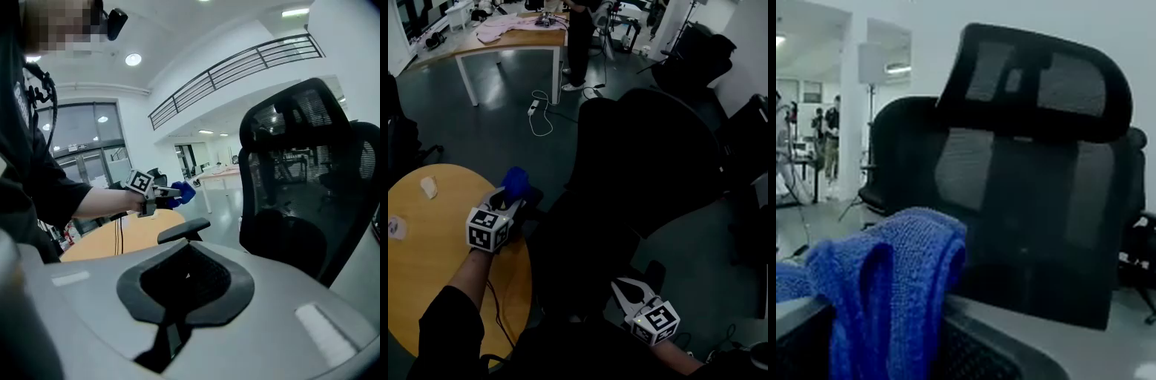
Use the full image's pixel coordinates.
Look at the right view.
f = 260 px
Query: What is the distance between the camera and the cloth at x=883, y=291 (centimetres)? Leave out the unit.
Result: 8.4
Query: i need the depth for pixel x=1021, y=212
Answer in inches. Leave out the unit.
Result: 18.0
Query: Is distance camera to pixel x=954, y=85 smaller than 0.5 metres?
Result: yes
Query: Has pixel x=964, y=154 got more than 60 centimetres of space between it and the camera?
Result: no
